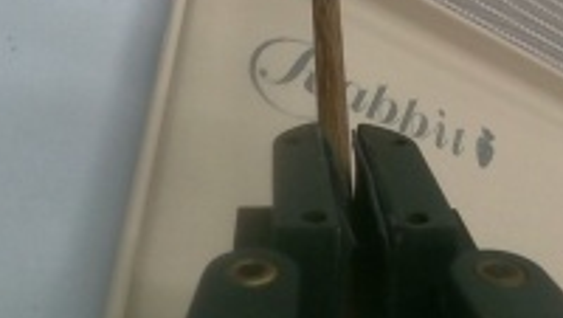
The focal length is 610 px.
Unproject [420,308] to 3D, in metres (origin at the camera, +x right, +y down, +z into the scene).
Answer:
(0.017, 0.019, 0.077)

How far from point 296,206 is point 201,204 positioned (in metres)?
0.071

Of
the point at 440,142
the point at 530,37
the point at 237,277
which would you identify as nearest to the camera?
the point at 237,277

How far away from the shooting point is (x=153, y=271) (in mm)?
135

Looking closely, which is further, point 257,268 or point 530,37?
point 530,37

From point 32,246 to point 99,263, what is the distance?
0.014 m

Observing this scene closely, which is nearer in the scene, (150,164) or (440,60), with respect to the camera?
(150,164)

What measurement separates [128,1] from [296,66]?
0.176 ft

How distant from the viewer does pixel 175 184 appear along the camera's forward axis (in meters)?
0.147

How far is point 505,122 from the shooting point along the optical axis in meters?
0.239

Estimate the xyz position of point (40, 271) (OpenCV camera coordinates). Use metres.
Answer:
(-0.049, 0.023, 0.125)

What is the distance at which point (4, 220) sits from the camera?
0.125 m

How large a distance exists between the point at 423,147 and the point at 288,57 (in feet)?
0.182

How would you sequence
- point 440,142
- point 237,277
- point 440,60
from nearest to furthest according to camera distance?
point 237,277, point 440,142, point 440,60

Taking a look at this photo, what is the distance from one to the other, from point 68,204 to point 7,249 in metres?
0.016

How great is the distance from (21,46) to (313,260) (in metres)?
0.103

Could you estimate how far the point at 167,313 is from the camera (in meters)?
0.133

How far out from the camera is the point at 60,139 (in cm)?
14.0

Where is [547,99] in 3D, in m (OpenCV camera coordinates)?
(0.115, -0.026, 0.264)

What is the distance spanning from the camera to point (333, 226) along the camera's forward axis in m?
0.077

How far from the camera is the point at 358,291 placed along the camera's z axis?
0.291 ft

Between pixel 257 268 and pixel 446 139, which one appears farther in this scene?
pixel 446 139

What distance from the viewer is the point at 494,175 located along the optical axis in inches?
8.61
